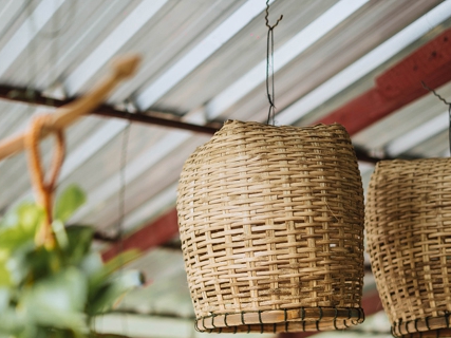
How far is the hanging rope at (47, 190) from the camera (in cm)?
74.0
